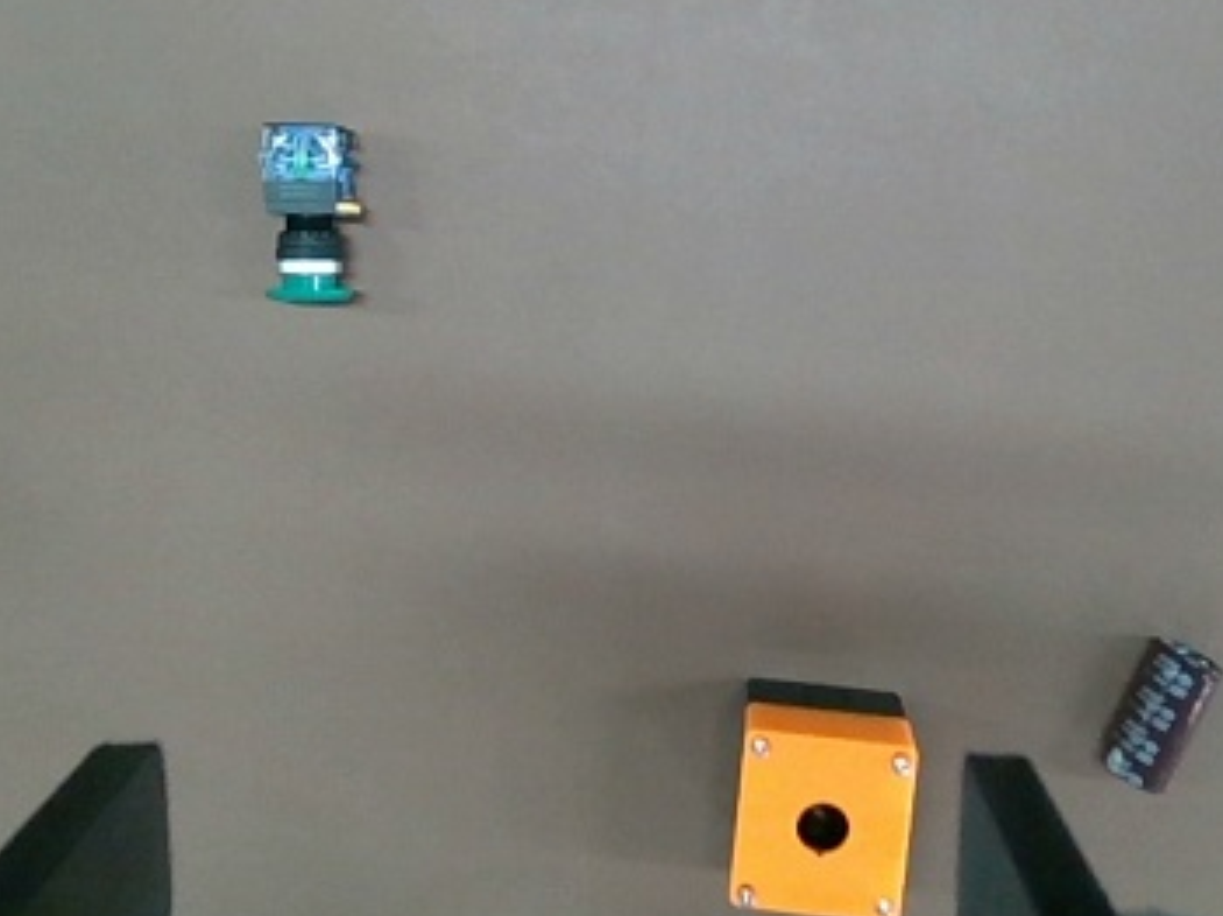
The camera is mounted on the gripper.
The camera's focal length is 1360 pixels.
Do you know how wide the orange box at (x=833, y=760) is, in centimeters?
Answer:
7.1 centimeters
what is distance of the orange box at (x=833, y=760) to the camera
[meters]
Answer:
0.560 meters
